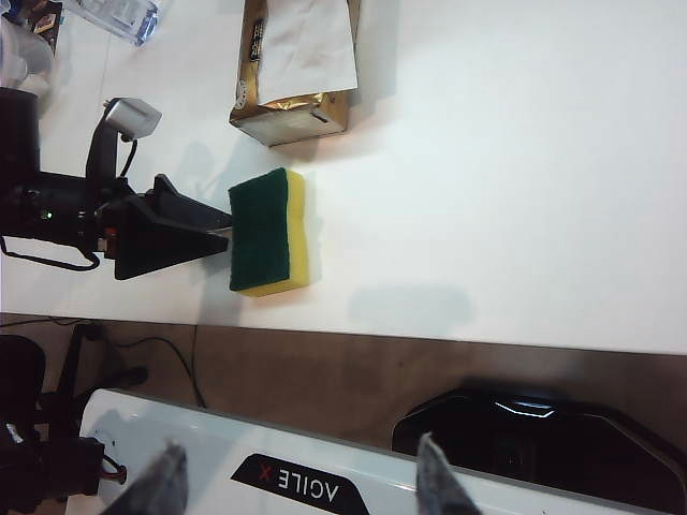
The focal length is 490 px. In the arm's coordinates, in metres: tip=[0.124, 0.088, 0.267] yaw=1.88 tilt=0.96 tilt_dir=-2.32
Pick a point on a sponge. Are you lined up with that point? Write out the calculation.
Sponge: pixel (268, 246)
Spot straight below the gripper: (669, 393)
Error right in the image ≈ -0.230 m
Error up in the image ≈ 0.124 m
Image right, in the arm's axes = (cos(yaw), sin(yaw)) = (cos(1.88), sin(1.88)) = (-0.304, 0.953)
Image up, in the arm's axes = (-sin(yaw), cos(yaw)) = (-0.953, -0.304)
Move = error right * image right + error up * image up = -0.230 * (-0.304, 0.953) + 0.124 * (-0.953, -0.304) = (-0.048, -0.257) m
Goal = tip + move = (0.124, 0.088) + (-0.048, -0.257) = (0.076, -0.169) m
Distance to move = sqrt((-0.048)^2 + (-0.257)^2) = 0.261 m
Lined up (within 0.02 m)? 0.261 >= 0.02, so no
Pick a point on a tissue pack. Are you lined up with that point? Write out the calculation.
Tissue pack: pixel (313, 115)
Spot straight below the gripper: (669, 393)
Error right in the image ≈ -0.174 m
Error up in the image ≈ 0.226 m
Image right, in the arm's axes = (cos(yaw), sin(yaw)) = (cos(1.88), sin(1.88)) = (-0.304, 0.953)
Image up, in the arm's axes = (-sin(yaw), cos(yaw)) = (-0.953, -0.304)
Move = error right * image right + error up * image up = -0.174 * (-0.304, 0.953) + 0.226 * (-0.953, -0.304) = (-0.162, -0.235) m
Goal = tip + move = (0.124, 0.088) + (-0.162, -0.235) = (-0.038, -0.147) m
Distance to move = sqrt((-0.162)^2 + (-0.235)^2) = 0.285 m
Lined up (within 0.02 m)? 0.285 >= 0.02, so no
